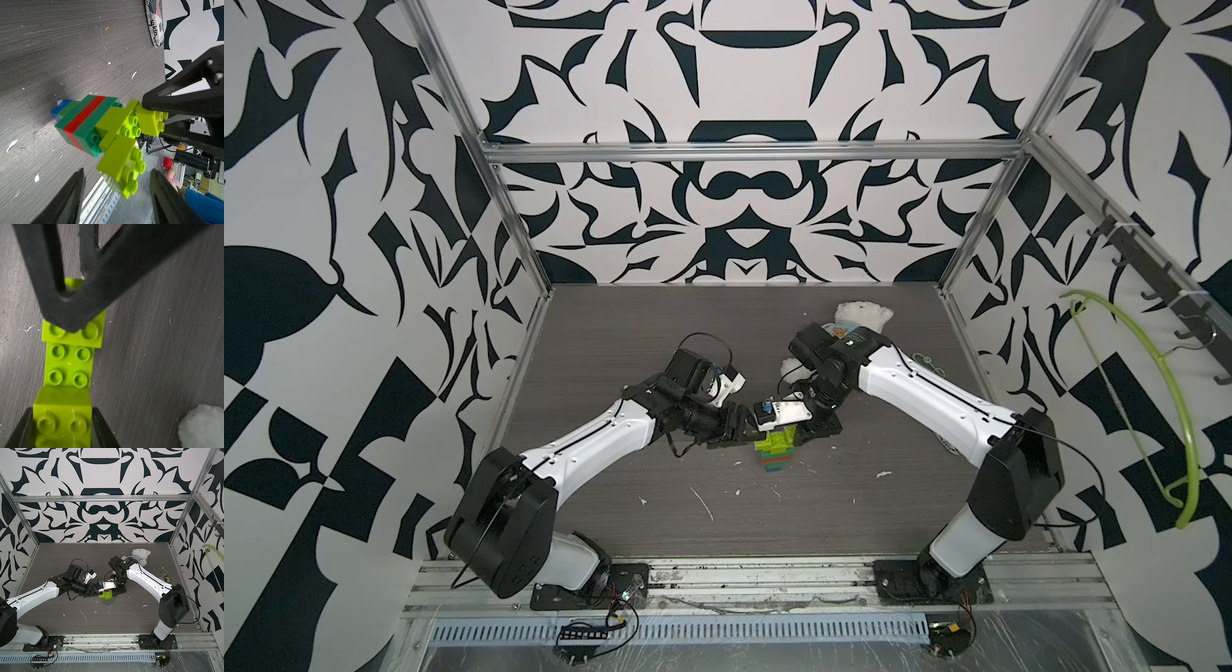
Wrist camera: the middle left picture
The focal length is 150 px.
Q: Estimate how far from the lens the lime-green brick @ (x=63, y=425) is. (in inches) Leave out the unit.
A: 3.0
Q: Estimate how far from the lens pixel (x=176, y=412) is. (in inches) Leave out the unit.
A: 10.8
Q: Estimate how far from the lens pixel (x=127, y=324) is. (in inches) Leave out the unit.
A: 9.2
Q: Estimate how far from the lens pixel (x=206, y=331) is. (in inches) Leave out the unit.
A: 10.5
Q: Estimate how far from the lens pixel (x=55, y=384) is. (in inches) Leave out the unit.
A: 3.5
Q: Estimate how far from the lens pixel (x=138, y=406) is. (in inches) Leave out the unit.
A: 10.1
